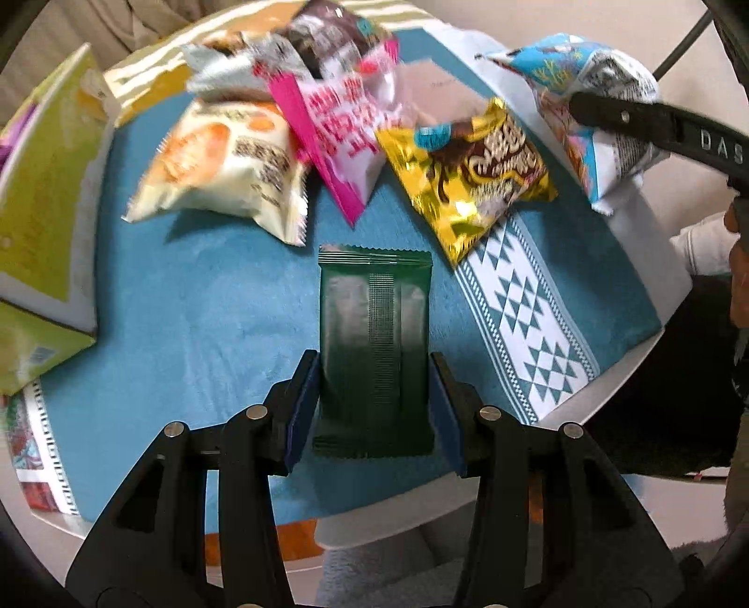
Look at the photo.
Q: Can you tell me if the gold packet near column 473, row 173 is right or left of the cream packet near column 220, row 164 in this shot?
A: Right
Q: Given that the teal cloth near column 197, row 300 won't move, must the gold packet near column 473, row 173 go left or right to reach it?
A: Left
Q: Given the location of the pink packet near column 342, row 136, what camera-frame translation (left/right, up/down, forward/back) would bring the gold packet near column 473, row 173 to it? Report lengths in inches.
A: 2.9 inches to the left; 0.9 inches up; 0.1 inches forward
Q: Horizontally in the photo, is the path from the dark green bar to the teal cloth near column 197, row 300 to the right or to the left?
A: Left
